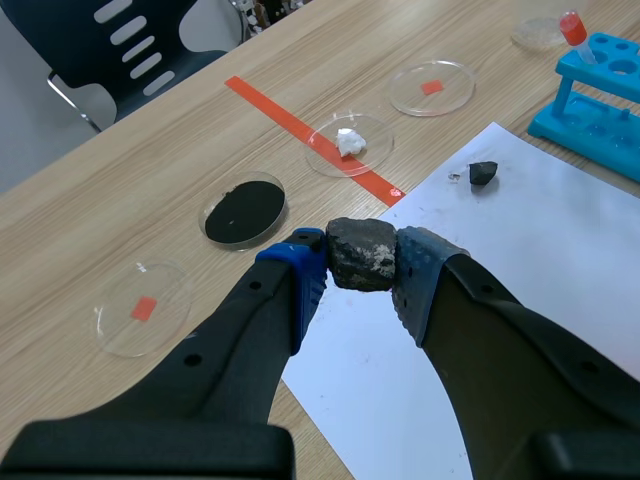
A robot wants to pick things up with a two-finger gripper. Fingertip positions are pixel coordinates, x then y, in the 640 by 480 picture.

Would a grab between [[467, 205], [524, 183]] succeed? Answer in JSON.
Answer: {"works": false, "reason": "misses"}

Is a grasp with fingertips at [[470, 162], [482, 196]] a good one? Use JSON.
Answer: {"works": true}

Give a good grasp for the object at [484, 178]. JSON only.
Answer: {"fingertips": [[441, 184], [524, 173]]}

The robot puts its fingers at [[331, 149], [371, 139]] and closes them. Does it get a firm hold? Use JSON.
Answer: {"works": true}

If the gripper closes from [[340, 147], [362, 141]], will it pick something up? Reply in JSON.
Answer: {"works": false, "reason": "too_narrow"}

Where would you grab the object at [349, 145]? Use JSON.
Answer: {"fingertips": [[327, 149], [375, 138]]}

